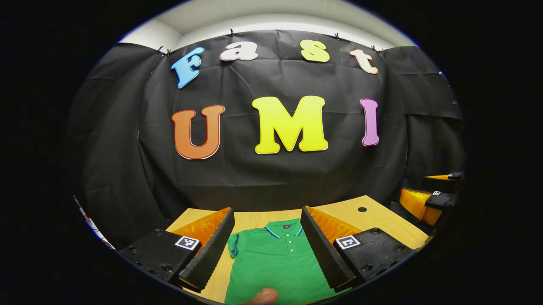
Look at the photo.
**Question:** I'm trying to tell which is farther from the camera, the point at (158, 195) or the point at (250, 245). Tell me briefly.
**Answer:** The point at (158, 195) is deeper.

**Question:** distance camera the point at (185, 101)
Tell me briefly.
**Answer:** About 58.0 cm from the camera.

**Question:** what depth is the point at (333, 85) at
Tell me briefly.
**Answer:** Depth: 56.6 cm.

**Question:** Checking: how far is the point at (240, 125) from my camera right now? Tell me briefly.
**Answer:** Roughly 59.3 cm from the viewpoint.

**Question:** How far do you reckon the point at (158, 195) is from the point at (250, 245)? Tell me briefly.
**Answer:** Estimated: 61.8 cm.

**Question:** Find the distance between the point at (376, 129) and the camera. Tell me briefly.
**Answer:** Estimated at 53.4 cm.

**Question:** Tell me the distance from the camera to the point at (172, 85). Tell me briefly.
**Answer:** 55.9 cm, roughly.

